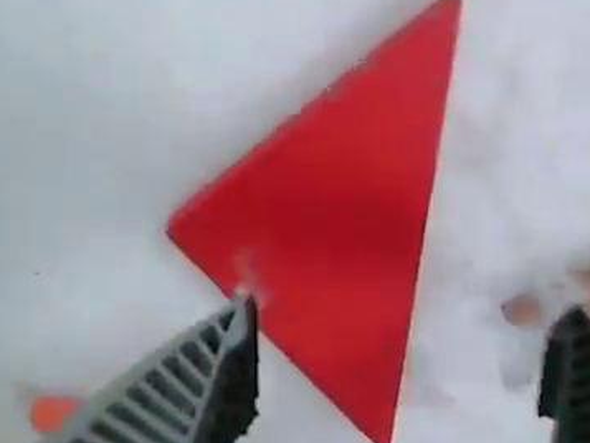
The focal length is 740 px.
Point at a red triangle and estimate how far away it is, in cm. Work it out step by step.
Pixel: (313, 222)
Endpoints: (208, 186), (425, 222)
Size in pixels = sqrt((425 - 208)**2 + (222 - 186)**2) = 220 px
Physical size ~ 4.4 cm
Distance = focal length * physical size / size in pixels = 740 * 4.4 / 220 = 14.8 cm
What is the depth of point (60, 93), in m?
0.137
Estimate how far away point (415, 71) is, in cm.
13.6
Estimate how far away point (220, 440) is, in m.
0.101
